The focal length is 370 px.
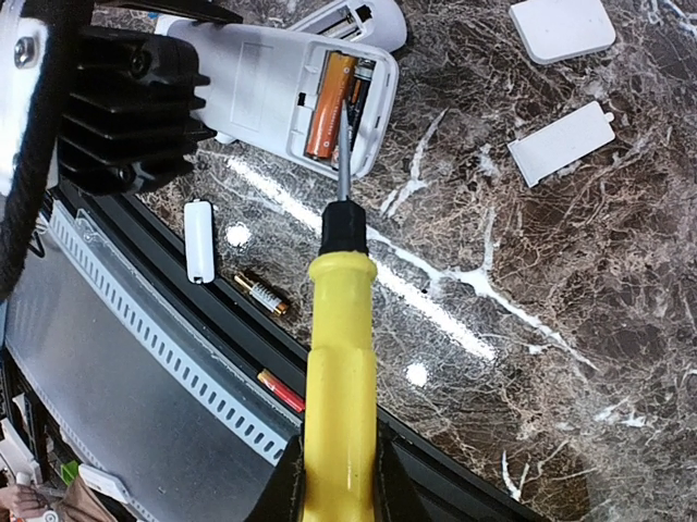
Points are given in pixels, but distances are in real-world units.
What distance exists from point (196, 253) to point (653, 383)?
1.108 ft

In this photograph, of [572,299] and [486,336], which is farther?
[486,336]

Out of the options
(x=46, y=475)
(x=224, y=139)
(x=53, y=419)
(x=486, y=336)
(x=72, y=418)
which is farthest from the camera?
(x=46, y=475)

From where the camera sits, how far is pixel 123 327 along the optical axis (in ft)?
1.07

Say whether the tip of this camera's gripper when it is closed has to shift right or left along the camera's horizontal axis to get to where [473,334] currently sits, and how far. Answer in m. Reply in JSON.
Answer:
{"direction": "right", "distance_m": 0.082}

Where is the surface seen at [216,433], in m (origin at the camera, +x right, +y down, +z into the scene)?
(-0.115, 0.162, 0.314)

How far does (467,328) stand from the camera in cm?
21.5

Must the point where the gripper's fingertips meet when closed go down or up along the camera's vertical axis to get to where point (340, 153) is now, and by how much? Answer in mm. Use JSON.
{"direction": "up", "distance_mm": 88}

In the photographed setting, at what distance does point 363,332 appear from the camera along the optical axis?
88 millimetres

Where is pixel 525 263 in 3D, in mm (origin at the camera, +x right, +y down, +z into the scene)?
(107, 1, 195)

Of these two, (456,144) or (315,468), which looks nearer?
(315,468)

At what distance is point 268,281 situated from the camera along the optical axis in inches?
10.10

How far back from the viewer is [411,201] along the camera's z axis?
0.692ft

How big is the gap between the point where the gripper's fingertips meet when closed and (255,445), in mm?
244

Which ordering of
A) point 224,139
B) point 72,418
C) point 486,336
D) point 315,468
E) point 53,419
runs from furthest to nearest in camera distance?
point 53,419, point 72,418, point 224,139, point 486,336, point 315,468

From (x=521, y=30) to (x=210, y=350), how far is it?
310mm

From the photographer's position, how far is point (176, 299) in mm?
292

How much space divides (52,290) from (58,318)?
0.120ft

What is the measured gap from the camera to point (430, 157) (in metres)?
0.20

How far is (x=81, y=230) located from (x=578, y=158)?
0.42 metres

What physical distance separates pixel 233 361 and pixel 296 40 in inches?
9.41

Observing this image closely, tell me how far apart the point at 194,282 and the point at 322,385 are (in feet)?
0.70

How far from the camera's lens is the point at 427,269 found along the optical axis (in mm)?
216

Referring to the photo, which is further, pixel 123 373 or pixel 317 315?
pixel 123 373

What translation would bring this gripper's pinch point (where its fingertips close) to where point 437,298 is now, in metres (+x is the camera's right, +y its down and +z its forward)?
(0.059, -0.030, 0.124)

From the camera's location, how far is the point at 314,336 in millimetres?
91

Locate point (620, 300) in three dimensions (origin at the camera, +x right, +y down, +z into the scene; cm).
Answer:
(16.8, 2.3, 17.8)
